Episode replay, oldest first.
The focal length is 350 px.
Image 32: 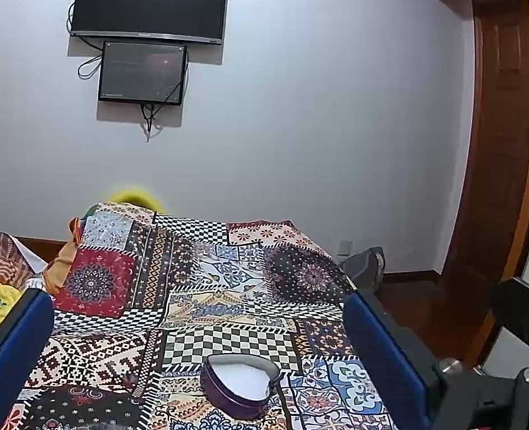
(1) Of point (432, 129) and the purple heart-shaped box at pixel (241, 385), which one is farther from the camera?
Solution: point (432, 129)
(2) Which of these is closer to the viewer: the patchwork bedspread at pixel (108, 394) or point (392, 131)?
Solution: the patchwork bedspread at pixel (108, 394)
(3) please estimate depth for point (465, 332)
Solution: 1.74m
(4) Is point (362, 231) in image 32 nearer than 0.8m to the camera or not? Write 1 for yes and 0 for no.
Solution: 0
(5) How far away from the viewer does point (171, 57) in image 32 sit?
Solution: 1.42m
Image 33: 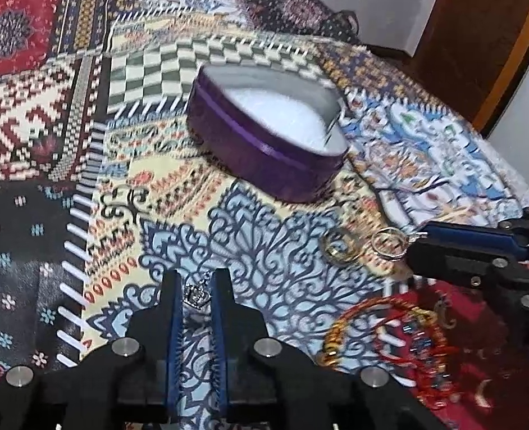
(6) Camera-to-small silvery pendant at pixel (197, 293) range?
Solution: 0.15m
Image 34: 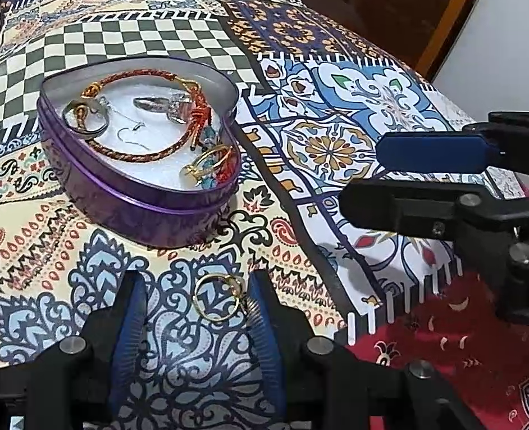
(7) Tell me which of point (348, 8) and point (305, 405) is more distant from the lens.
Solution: point (348, 8)
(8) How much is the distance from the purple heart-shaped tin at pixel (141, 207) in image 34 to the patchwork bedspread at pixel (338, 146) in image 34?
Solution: 0.14m
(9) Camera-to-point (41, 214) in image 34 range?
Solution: 0.13m
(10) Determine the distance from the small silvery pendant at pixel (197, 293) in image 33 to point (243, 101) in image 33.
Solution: 0.12m
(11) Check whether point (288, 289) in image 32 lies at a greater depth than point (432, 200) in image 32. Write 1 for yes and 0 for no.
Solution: 0
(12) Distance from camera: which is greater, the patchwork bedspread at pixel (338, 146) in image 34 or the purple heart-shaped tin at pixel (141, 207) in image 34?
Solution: the patchwork bedspread
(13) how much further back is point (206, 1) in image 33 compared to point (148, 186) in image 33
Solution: 0.39m
